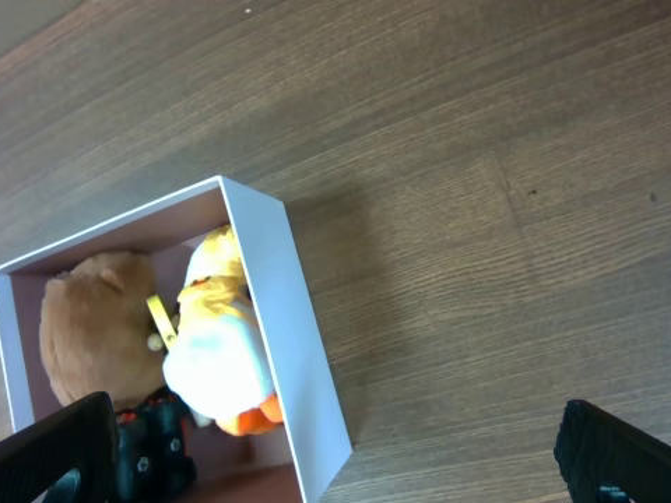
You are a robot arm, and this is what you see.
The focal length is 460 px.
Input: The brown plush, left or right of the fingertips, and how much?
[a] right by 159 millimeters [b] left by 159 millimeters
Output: b
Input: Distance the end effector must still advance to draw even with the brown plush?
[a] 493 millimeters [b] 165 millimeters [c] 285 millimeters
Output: b
